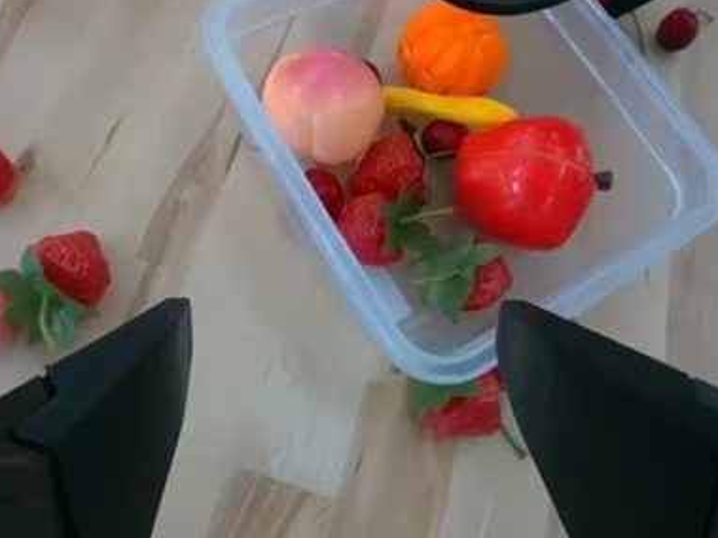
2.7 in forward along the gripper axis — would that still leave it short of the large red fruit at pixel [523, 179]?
Yes
